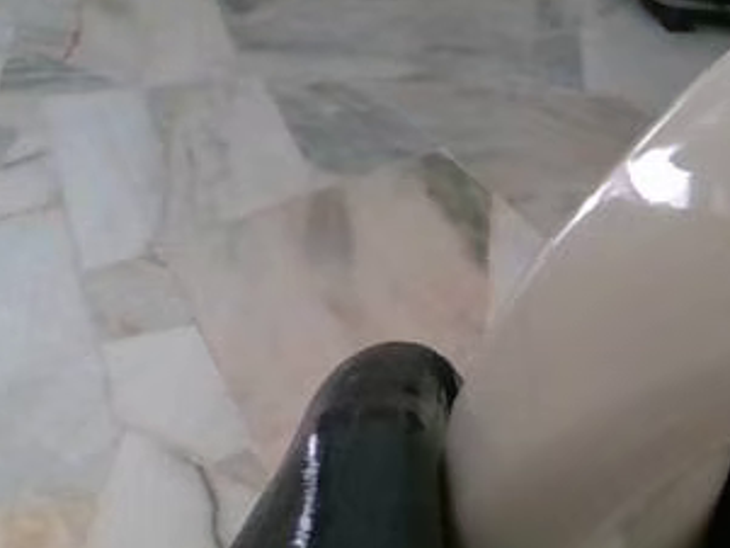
Measure the spot at pixel [340, 384] to the spot at pixel [219, 340], straight line. Give it in metres. Tell me briefly.

0.954 meters or so.

What's the z-distance of the spot at pixel [93, 447] from the camera in metres? Tell me briefly.

Roughly 0.926 meters from the viewpoint.

Tell me the distance between the spot at pixel [408, 161] and the spot at pixel [93, 447]. Give it in metres. Tell me briefly.

Around 0.550 meters, point to point.

